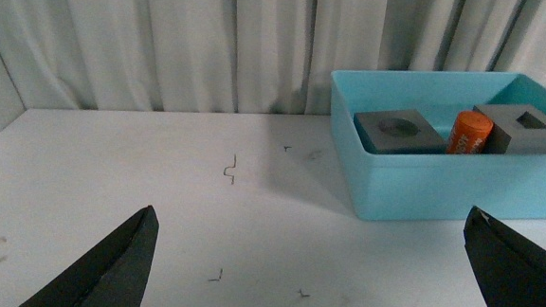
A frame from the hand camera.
Say the depth of the orange cylinder at (472, 128). Report lengths in cm. A rough figure will do. Answer: About 47 centimeters.
How much approach distance remains between the fingertips and the box at (392, 187)? Report lengths in cm. A rough figure will do. Answer: 26 centimeters.
Which direction and how far sideways to align the fingertips with the box at (392, 187)? Report lengths in cm. A rough figure will do. Answer: Should be 13 centimeters right.
What lateral offset do the fingertips have to make up to be aligned with the orange cylinder at (472, 128)? Report lengths in cm. A rough figure will do. Answer: 25 centimeters right.
